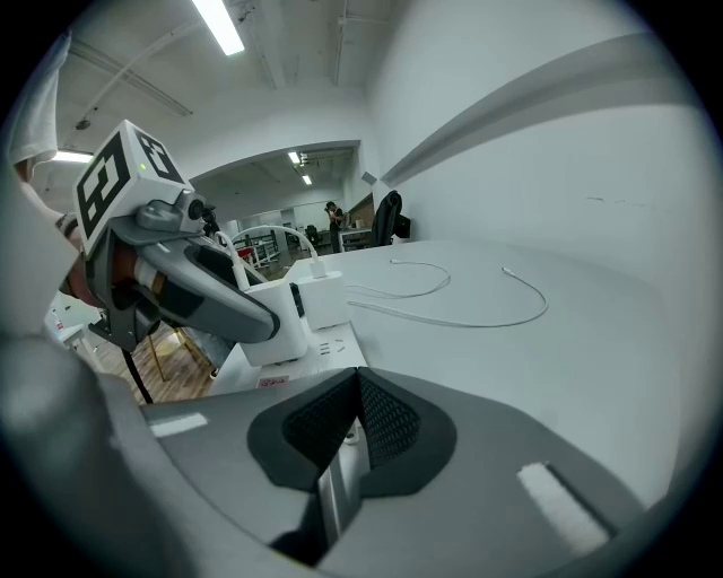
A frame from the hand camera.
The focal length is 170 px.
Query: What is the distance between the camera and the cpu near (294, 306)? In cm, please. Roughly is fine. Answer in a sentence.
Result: I can't see the cpu here.
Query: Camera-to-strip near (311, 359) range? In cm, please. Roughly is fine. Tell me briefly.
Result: Around 15 centimeters.
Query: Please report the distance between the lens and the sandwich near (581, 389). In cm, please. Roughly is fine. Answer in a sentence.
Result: I can't answer that: there isn't a sandwich in the photo.
